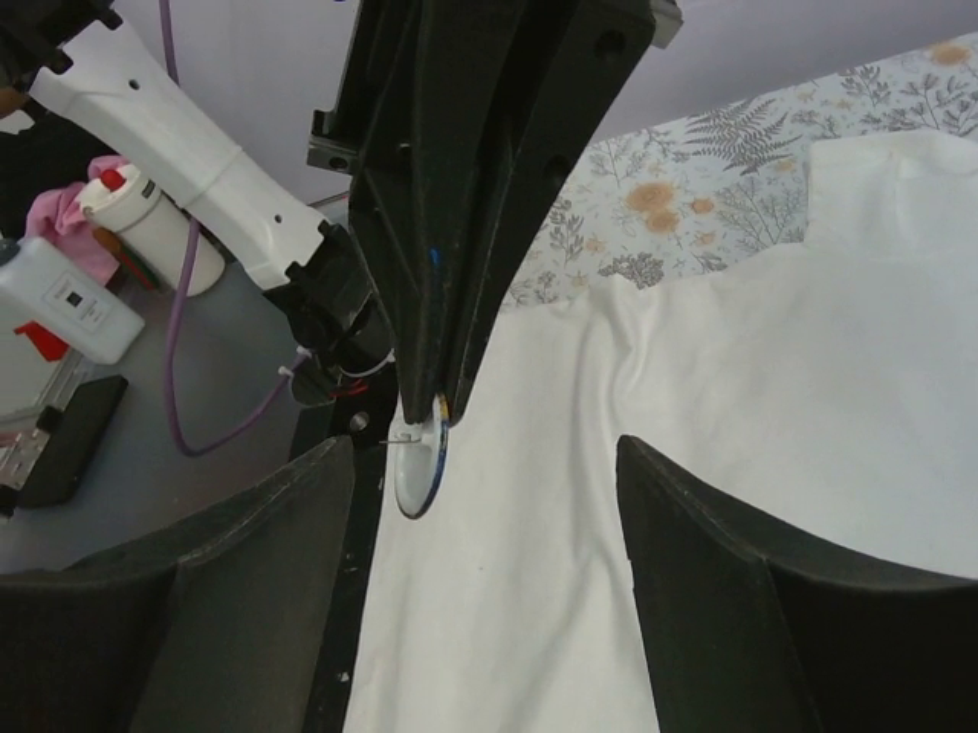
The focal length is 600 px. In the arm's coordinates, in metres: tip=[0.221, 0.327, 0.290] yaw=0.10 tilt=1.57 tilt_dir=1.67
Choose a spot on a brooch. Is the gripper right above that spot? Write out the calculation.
Brooch: at (416, 460)
Spot straight below the gripper: (646, 687)
Offset right in the image ≈ -0.029 m
Offset up in the image ≈ 0.015 m
Image right, in the arm's axes = (cos(yaw), sin(yaw)) = (cos(0.10), sin(0.10)) = (0.995, 0.100)
Image up, in the arm's axes = (-sin(yaw), cos(yaw)) = (-0.100, 0.995)
Move = offset right × image right + offset up × image up = -0.029 × (0.995, 0.100) + 0.015 × (-0.100, 0.995) = (-0.030, 0.012) m
New position = tip + move = (0.221, 0.327) + (-0.030, 0.012) = (0.191, 0.339) m
Distance to move = √((-0.030)² + 0.012²) = 0.032 m
Lined up (within 0.02 m)? 0.032 ≥ 0.02, so no
